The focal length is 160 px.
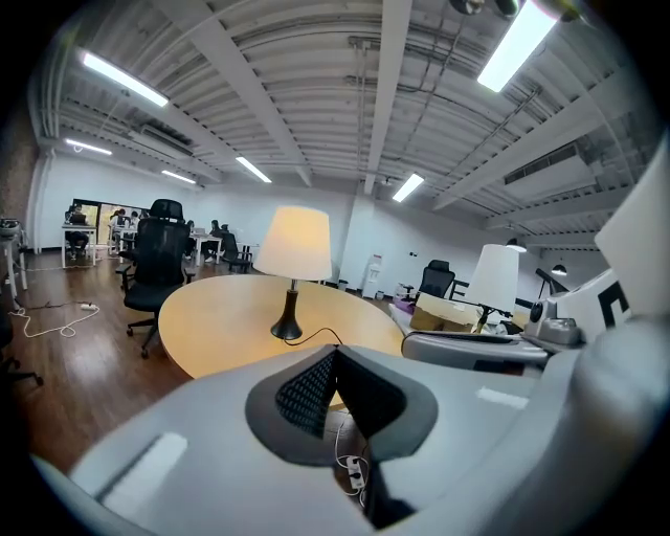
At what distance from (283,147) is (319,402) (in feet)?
10.996

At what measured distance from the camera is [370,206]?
12.795 feet

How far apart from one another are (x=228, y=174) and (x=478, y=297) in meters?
6.380

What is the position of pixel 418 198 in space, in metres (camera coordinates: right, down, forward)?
(2.319, -1.901, 3.849)

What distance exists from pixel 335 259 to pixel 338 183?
2.107m

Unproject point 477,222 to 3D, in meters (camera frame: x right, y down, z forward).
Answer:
(4.239, -1.324, 3.610)

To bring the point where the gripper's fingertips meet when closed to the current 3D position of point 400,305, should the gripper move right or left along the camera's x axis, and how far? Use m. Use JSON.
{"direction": "right", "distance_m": 0.396}

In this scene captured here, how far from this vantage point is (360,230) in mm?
3968

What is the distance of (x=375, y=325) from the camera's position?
0.657 meters

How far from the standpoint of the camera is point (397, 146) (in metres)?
2.213

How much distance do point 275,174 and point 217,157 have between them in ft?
5.716

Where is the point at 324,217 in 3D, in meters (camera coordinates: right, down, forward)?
(-0.025, -0.125, 0.383)

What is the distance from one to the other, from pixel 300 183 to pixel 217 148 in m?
2.328

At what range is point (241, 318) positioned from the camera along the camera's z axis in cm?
46.6

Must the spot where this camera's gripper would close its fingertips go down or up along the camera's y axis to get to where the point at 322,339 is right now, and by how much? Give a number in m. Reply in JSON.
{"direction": "down", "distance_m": 0.173}

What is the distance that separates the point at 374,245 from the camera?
4120 millimetres

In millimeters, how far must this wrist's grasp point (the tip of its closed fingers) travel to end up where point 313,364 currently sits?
36

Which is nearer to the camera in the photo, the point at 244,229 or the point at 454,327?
the point at 454,327

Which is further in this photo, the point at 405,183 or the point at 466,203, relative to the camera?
the point at 466,203

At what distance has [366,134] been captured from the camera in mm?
2120

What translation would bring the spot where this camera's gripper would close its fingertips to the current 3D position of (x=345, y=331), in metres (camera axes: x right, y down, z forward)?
(0.036, 0.181, 0.443)

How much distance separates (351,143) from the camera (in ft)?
8.086

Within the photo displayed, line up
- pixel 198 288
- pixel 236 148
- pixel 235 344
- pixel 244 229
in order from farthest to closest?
pixel 244 229 → pixel 236 148 → pixel 198 288 → pixel 235 344

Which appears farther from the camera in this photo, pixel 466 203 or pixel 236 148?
pixel 466 203

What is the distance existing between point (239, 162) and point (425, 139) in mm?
4253

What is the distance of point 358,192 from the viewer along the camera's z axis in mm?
3897

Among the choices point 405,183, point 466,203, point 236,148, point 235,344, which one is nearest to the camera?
point 235,344
